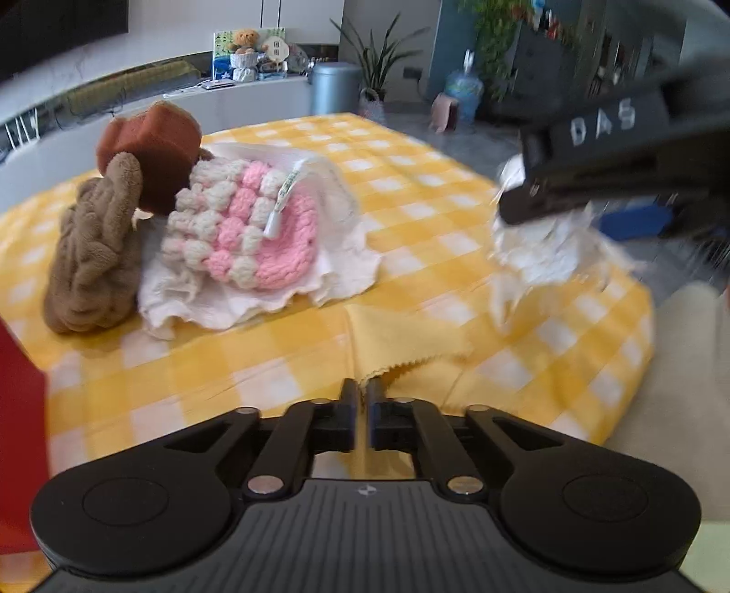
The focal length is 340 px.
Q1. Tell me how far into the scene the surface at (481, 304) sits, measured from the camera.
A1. I'd say 227 millimetres.

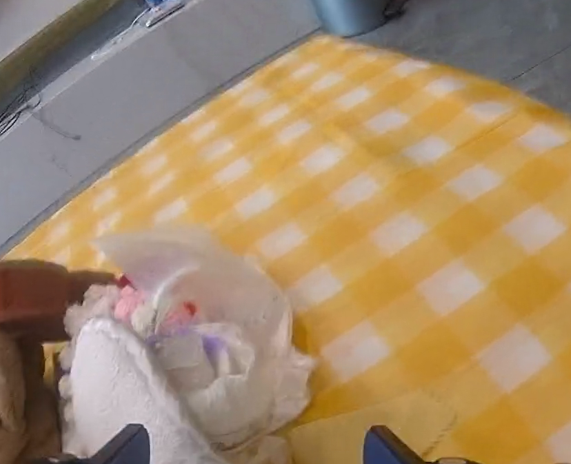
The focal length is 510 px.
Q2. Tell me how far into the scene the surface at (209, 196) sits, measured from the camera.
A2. I'd say 426 millimetres.

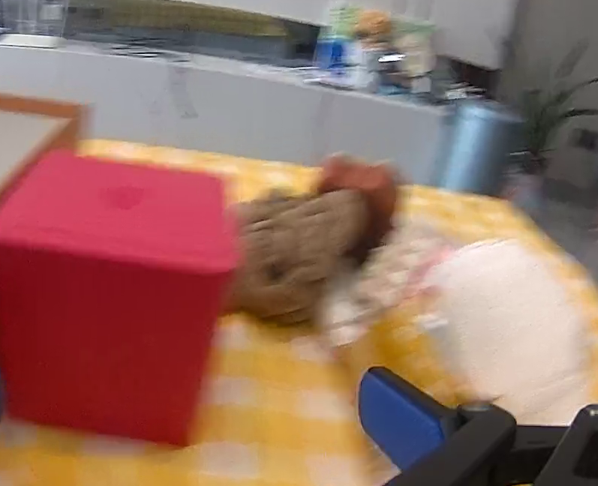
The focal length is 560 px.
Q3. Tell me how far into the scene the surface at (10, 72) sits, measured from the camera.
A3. I'd say 1591 millimetres.

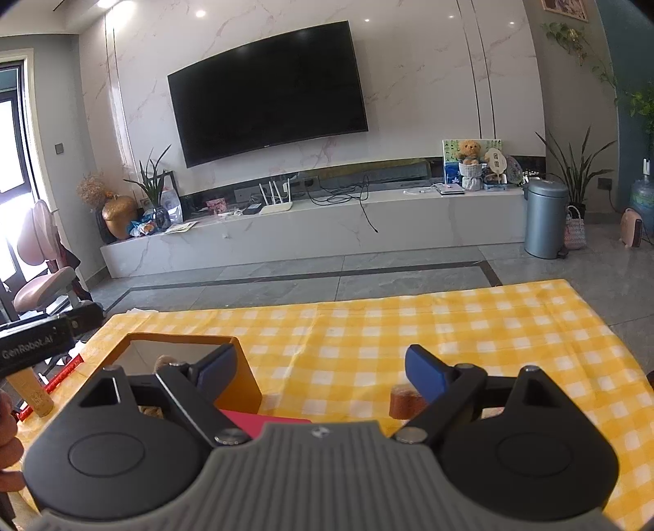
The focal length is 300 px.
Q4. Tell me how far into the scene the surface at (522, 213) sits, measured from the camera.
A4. I'd say 1461 millimetres.

